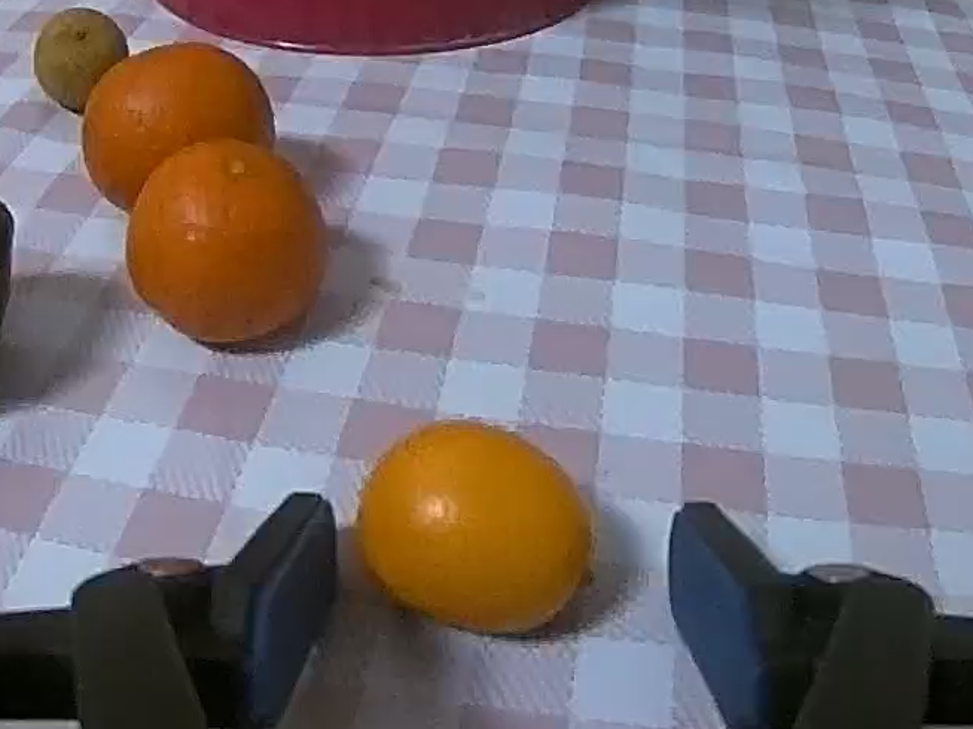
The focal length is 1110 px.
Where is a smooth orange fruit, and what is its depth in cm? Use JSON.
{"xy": [475, 531], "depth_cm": 13.3}
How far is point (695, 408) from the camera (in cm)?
20.1
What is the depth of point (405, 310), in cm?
22.0
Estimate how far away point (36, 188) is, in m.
0.25
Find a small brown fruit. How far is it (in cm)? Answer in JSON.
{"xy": [79, 42], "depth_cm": 26.7}
